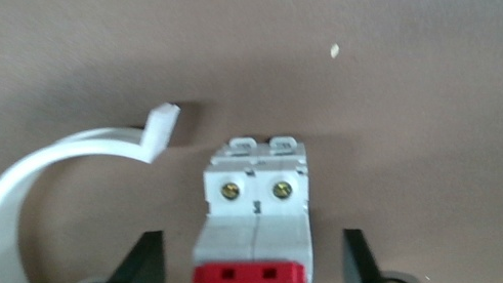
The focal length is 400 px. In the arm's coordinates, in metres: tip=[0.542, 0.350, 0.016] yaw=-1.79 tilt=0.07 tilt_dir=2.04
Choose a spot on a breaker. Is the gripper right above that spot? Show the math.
Breaker: pixel (254, 211)
Spot straight below the gripper: (252, 244)
Offset right in the image ≈ 0.004 m
Offset up in the image ≈ 0.025 m
Image right, in the arm's axes = (cos(yaw), sin(yaw)) = (cos(-1.79), sin(-1.79)) = (-0.217, -0.976)
Image up, in the arm's axes = (-sin(yaw), cos(yaw)) = (0.976, -0.217)
Move = offset right × image right + offset up × image up = 0.004 × (-0.217, -0.976) + 0.025 × (0.976, -0.217) = (0.024, -0.009) m
Target = tip + move = (0.542, 0.350) + (0.024, -0.009) = (0.566, 0.341) m
Distance to move = √(0.024² + (-0.009)²) = 0.026 m
Lined up (within 0.02 m)? 0.026 ≥ 0.02, so no
